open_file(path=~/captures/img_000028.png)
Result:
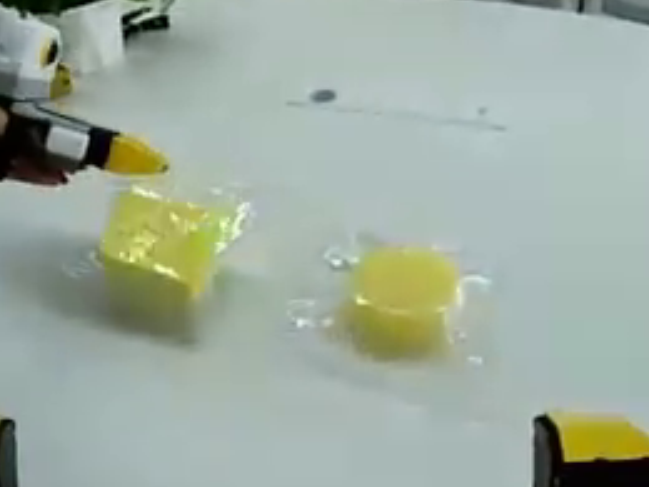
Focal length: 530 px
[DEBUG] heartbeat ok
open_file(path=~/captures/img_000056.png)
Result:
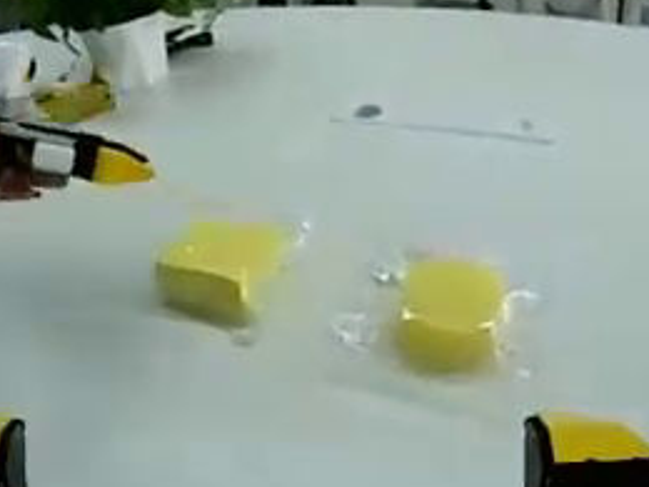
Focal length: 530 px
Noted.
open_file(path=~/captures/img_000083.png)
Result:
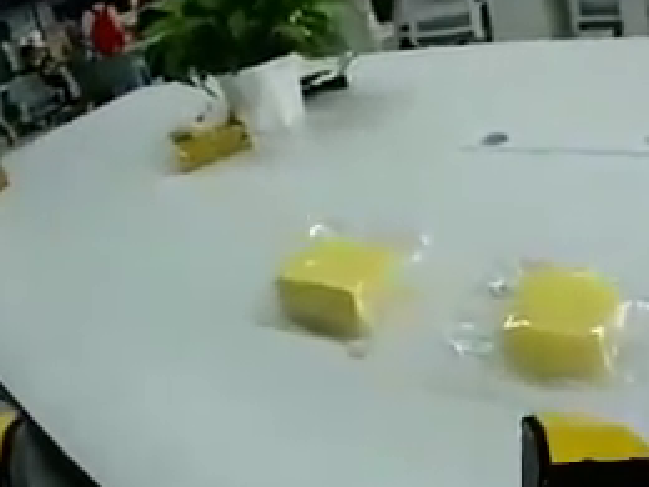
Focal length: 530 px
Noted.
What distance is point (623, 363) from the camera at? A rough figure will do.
Somewhere near 31 centimetres.
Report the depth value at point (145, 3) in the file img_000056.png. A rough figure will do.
About 78 centimetres.
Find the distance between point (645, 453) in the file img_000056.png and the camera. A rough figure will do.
Depth: 9 centimetres.
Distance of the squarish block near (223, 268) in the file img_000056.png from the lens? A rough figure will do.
Roughly 40 centimetres.
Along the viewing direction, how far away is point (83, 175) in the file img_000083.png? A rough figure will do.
Maybe 106 centimetres.
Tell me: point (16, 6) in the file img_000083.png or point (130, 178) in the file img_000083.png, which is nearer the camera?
Point (130, 178) in the file img_000083.png, I think.
